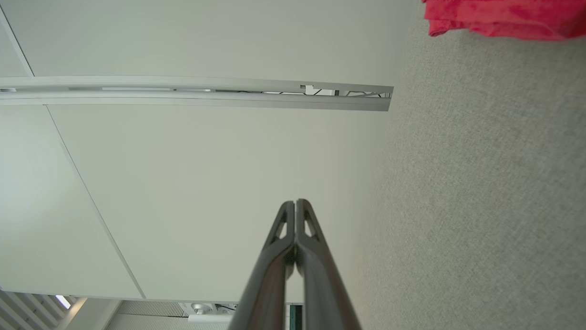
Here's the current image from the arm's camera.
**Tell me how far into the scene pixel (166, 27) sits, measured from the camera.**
Approx. 60.5 cm

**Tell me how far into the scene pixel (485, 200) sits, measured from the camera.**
Approx. 16.7 cm

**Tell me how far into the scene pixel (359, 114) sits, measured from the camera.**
Approx. 68.9 cm

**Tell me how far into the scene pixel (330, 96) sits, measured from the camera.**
Approx. 67.7 cm

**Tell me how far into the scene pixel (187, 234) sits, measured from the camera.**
Approx. 92.9 cm

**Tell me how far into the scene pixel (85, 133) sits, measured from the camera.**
Approx. 74.2 cm

